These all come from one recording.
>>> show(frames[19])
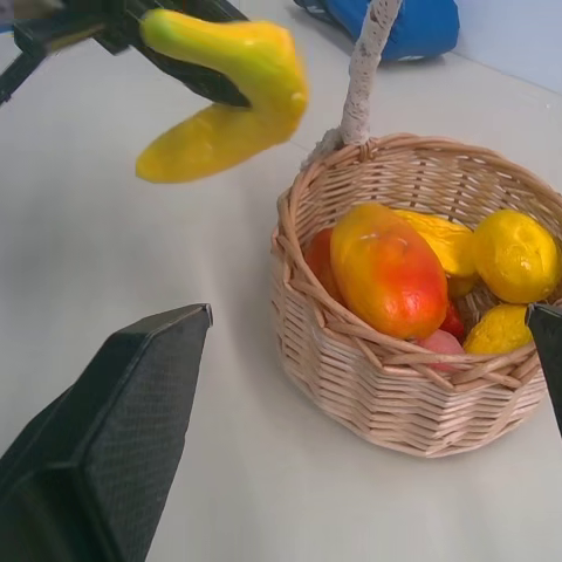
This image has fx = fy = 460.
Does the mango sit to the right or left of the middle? right
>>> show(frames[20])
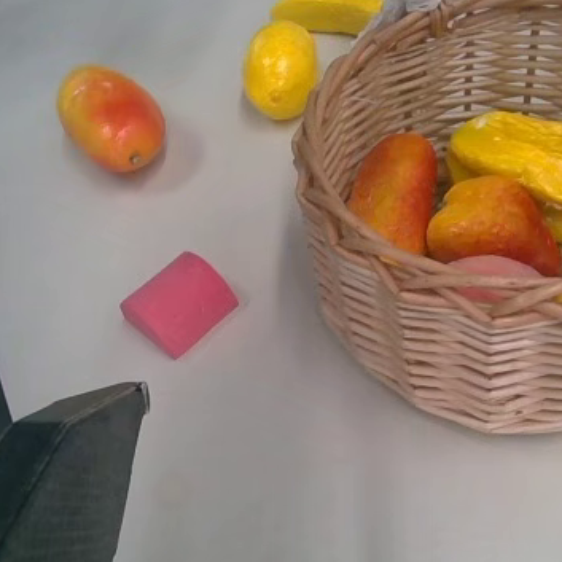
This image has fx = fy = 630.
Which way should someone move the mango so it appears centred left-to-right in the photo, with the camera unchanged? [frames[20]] right
